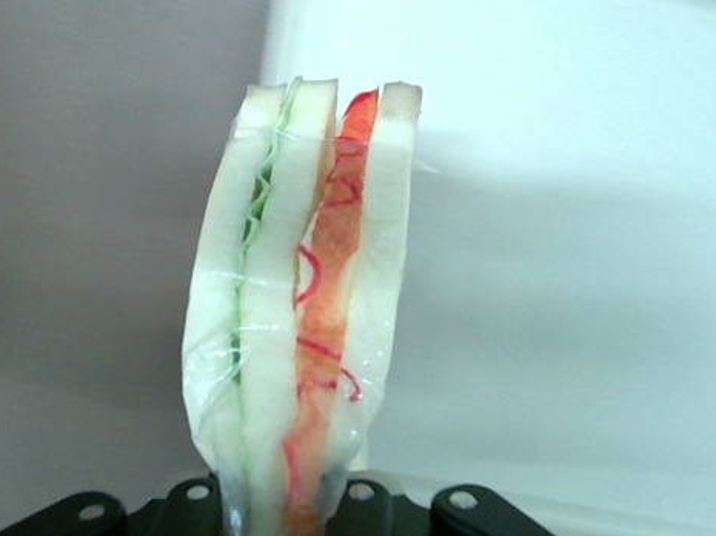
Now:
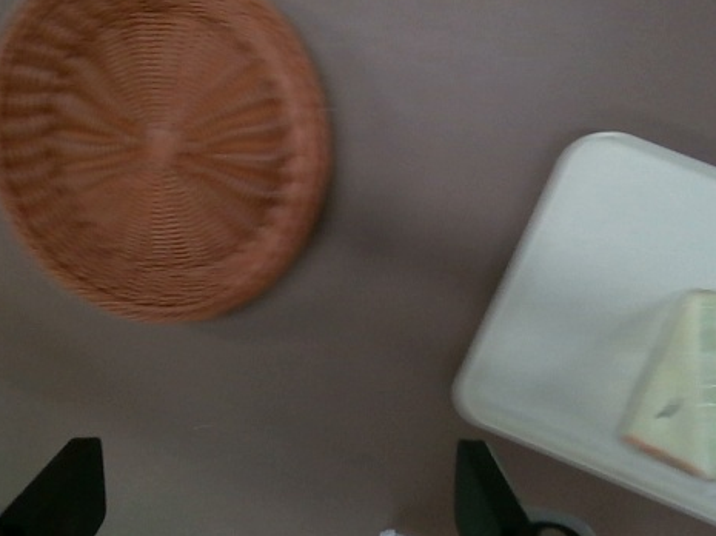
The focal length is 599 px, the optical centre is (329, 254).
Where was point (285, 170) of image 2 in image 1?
out of view
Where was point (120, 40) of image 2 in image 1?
out of view
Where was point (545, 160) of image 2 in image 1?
[274, 3]
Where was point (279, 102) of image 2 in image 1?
out of view
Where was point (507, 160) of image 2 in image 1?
[204, 17]
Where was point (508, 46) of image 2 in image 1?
out of view
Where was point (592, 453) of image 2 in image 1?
hidden
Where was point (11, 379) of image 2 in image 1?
out of view
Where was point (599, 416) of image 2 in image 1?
[475, 440]
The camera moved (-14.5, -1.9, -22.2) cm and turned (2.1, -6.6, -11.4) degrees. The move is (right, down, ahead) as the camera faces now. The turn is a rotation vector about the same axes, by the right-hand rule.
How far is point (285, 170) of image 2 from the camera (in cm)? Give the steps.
In image 1: out of view, so can't triangulate
Depth by eye ~ 49.0 cm
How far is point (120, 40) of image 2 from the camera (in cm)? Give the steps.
In image 1: out of view, so can't triangulate
Depth by eye ~ 50.0 cm
